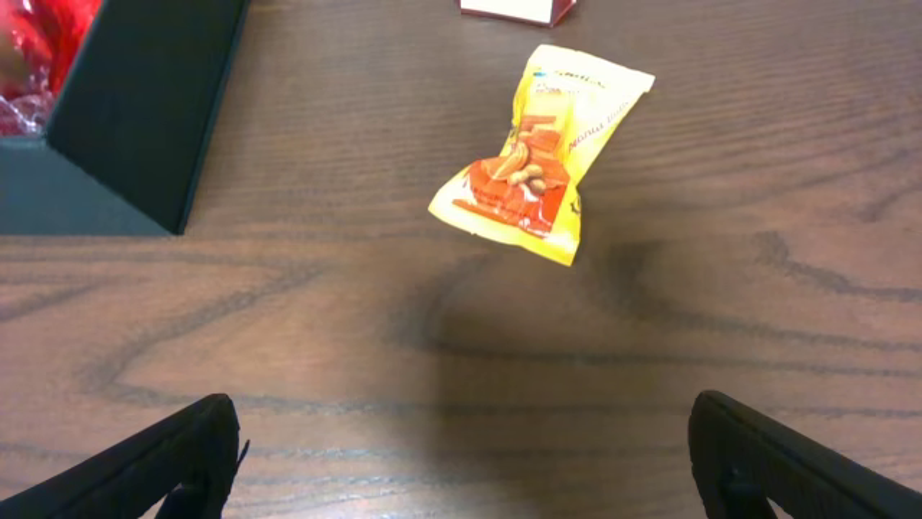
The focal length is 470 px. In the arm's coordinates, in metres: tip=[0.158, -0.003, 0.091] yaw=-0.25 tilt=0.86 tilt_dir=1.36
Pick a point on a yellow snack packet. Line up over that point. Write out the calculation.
Yellow snack packet: at (510, 196)
Where the gripper would land: (469, 449)
Error right in the image ~ 0.019 m
Error up in the image ~ 0.097 m
Image right, in the arm's axes = (cos(yaw), sin(yaw)) = (cos(-0.25), sin(-0.25)) = (0.969, -0.247)
Image up, in the arm's axes = (-sin(yaw), cos(yaw)) = (0.247, 0.969)
Move = error right * image right + error up * image up = 0.019 * (0.969, -0.247) + 0.097 * (0.247, 0.969) = (0.042, 0.089) m
Target = tip + move = (0.158, -0.003) + (0.042, 0.089) = (0.200, 0.086) m
Distance to move = sqrt(0.042**2 + 0.089**2) = 0.098 m
Lined up before moving (within 0.02 m)? 0.098 >= 0.02, so no
